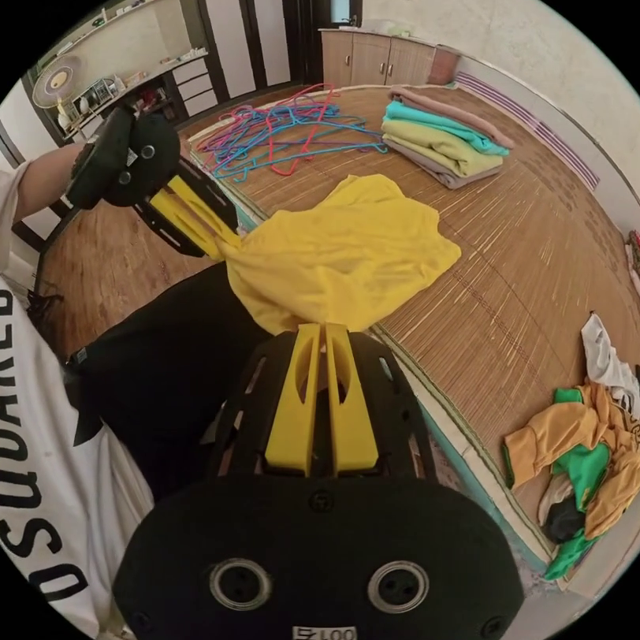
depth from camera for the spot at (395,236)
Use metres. Roughly 0.325 metres from the viewpoint.
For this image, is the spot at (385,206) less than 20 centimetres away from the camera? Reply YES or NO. NO.
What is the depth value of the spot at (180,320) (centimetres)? 23.2 centimetres or so.
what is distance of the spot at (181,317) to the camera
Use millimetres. Looks like 234 millimetres.
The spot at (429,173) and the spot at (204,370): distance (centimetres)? My estimate is 60.5 centimetres.
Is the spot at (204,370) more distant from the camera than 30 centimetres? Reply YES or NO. NO.
